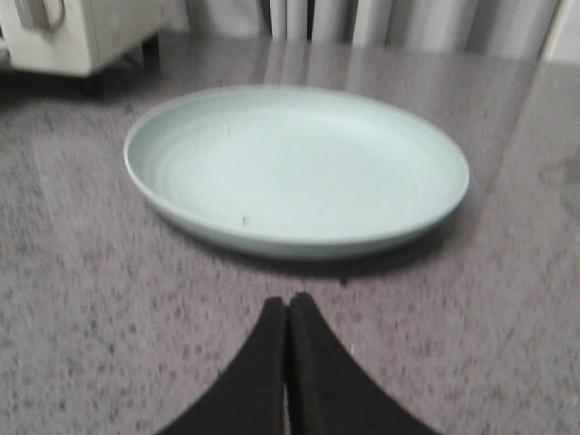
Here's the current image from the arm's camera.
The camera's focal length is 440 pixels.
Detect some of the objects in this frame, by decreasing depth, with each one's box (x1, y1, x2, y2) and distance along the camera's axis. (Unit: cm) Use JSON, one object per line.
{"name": "white appliance", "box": [0, 0, 171, 77], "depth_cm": 32.5}
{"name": "light green oval plate", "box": [124, 86, 469, 259], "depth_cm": 28.3}

